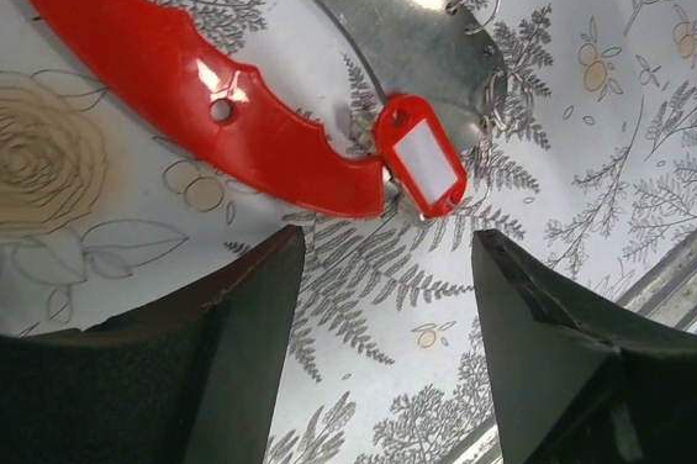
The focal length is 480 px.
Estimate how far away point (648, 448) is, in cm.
5.4
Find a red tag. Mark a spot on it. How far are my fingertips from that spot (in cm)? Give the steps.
Where the fingertips would meet: pixel (385, 239), depth ≈ 14.9 cm
Red tag: pixel (415, 147), depth ≈ 15.6 cm
Ahead = object depth - fingertip depth = 15.6 - 14.9 = 0.7 cm
Right of the fingertips ≈ 0.9 cm
Down from the fingertips ≈ -2.9 cm
Total distance = √(ahead² + right² + down²) = √(0.7² + 0.9² + (-2.9)²) = 3.1 cm
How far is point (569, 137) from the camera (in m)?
0.196
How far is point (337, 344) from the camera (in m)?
0.168
